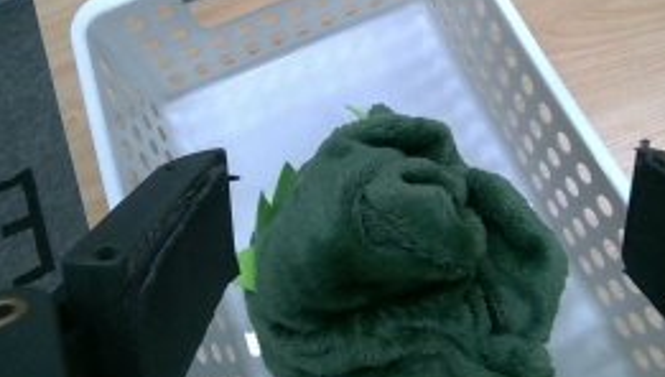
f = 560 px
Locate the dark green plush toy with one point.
(406, 271)
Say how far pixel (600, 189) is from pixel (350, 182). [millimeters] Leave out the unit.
95
